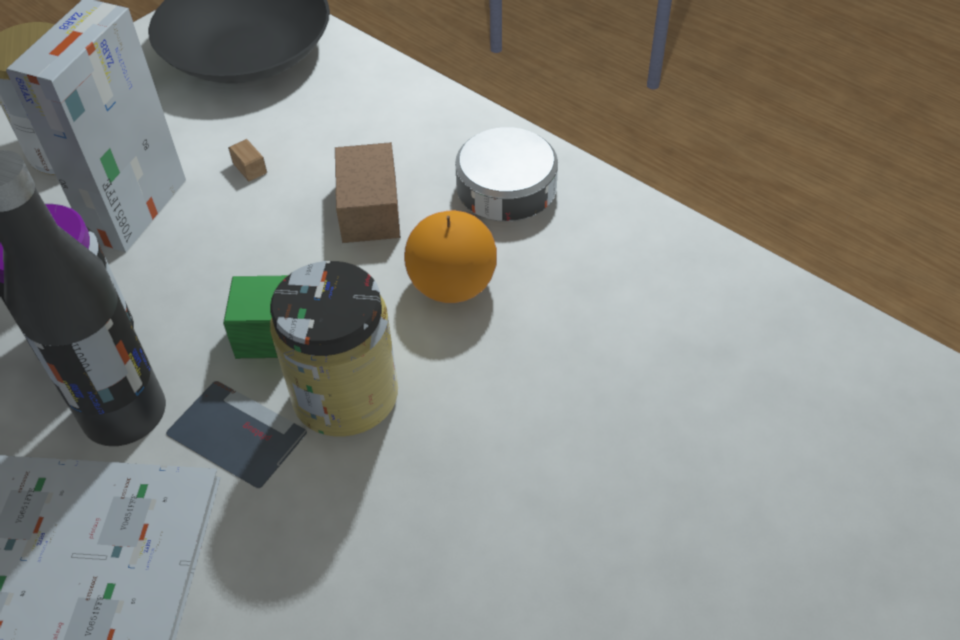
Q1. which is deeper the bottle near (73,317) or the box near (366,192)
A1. the box

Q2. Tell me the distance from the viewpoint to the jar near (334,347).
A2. 24.2 inches

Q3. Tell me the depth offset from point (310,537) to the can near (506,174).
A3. 6.3 inches

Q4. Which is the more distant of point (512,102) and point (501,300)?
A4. point (512,102)

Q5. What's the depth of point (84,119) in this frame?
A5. 28.2 inches

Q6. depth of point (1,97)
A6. 31.7 inches

